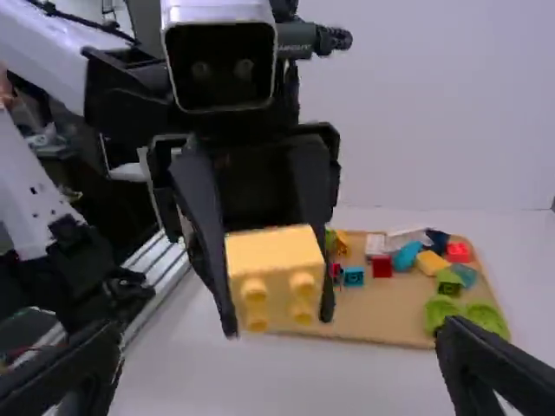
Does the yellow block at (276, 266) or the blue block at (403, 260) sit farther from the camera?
The blue block.
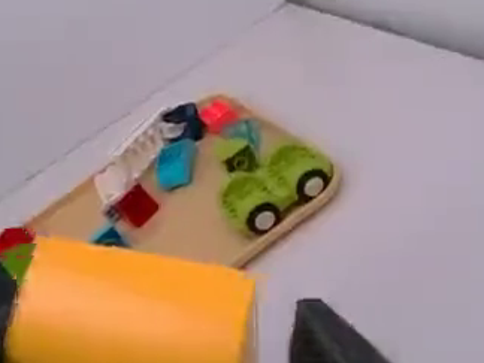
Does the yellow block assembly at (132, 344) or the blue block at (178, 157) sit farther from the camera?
The blue block.
